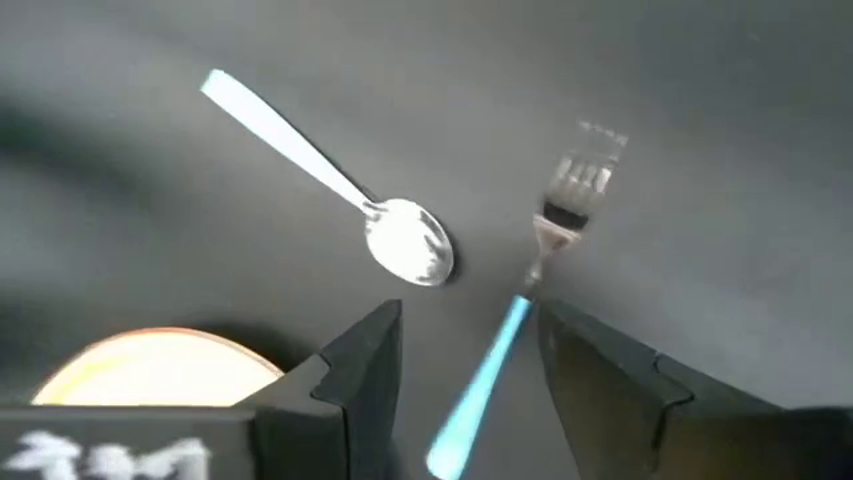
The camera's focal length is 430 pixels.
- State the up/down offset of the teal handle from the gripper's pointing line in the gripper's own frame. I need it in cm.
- 13.3cm down
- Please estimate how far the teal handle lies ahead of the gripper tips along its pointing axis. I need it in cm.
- About 8.2cm
